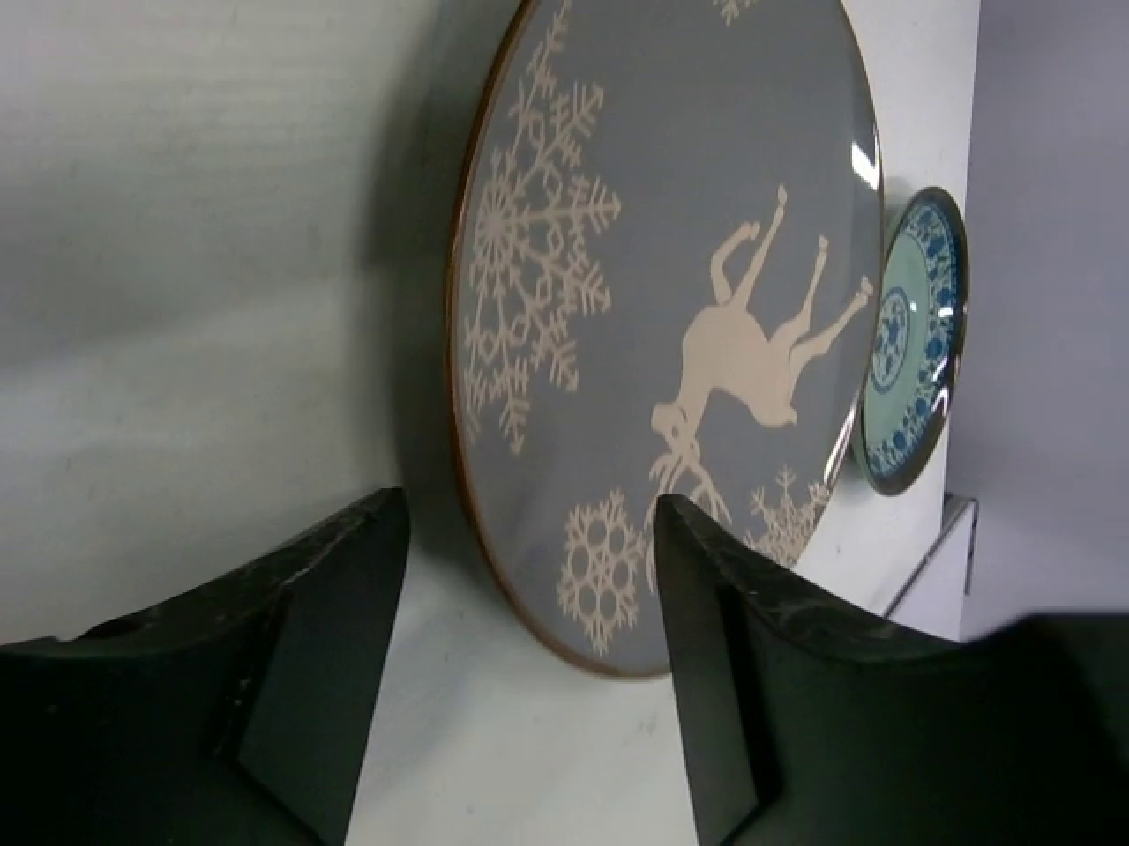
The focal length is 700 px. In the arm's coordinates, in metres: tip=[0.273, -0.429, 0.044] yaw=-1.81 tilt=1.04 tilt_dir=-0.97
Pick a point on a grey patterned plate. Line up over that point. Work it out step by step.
Grey patterned plate: at (667, 247)
Where the gripper would land: (505, 501)
Gap right in the picture ≈ 0.069 m
Gap up in the picture ≈ 0.059 m
Picture right, in the arm's axes = (cos(yaw), sin(yaw)) = (cos(-1.81), sin(-1.81)) = (-0.237, -0.972)
Picture up, in the arm's axes = (-sin(yaw), cos(yaw)) = (0.972, -0.237)
Move = gap right × picture right + gap up × picture up = 0.069 × (-0.237, -0.972) + 0.059 × (0.972, -0.237) = (0.041, -0.081) m
Target = tip + move = (0.273, -0.429) + (0.041, -0.081) = (0.314, -0.510) m
Distance to move = √(0.041² + (-0.081)²) = 0.091 m
Lined up already (within 0.02 m)? 0.091 ≥ 0.02, so no
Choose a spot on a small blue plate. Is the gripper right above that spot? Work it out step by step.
Small blue plate: at (923, 312)
Where the gripper would land: (505, 501)
Gap right in the picture ≈ 0.323 m
Gap up in the picture ≈ 0.038 m
Picture right, in the arm's axes = (cos(yaw), sin(yaw)) = (cos(-1.81), sin(-1.81)) = (-0.237, -0.972)
Picture up, in the arm's axes = (-sin(yaw), cos(yaw)) = (0.972, -0.237)
Move = gap right × picture right + gap up × picture up = 0.323 × (-0.237, -0.972) + 0.038 × (0.972, -0.237) = (-0.040, -0.323) m
Target = tip + move = (0.273, -0.429) + (-0.040, -0.323) = (0.233, -0.752) m
Distance to move = √((-0.040)² + (-0.323)²) = 0.325 m
Lined up (within 0.02 m)? 0.325 ≥ 0.02, so no
